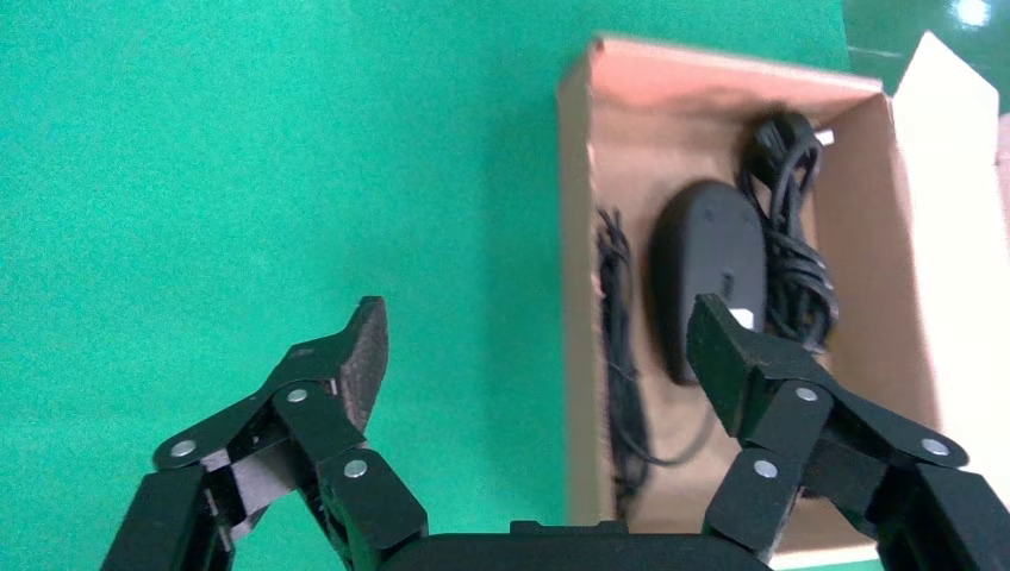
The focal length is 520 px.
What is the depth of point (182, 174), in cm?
22.7
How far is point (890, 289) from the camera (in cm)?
27.8
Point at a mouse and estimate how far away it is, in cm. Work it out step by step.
Pixel: (709, 268)
Edges: (646, 282), (765, 282)
Size in pixels = 765 - 646 = 119 px
Actual size: about 6.3 cm
Depth = focal length * actual size / size in pixels = 520 * 6.3 / 119 = 27.5 cm
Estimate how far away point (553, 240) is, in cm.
27.2
